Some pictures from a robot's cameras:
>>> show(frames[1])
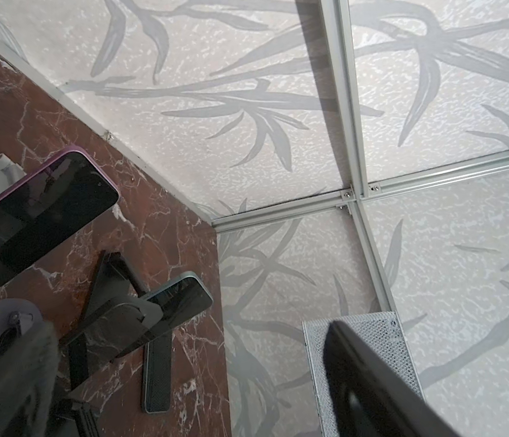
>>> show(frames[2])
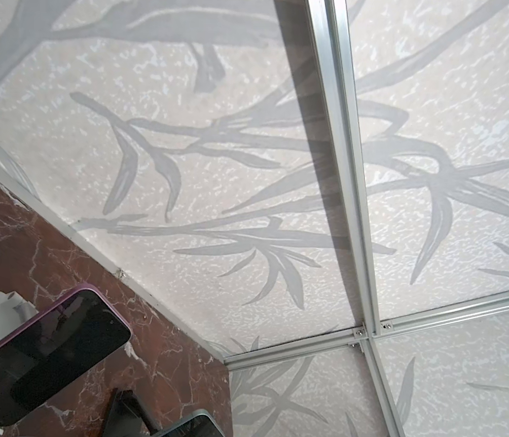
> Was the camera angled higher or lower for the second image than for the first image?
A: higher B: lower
A
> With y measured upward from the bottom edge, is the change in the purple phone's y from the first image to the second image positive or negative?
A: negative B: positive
A
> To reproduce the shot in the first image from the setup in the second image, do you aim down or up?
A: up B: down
B
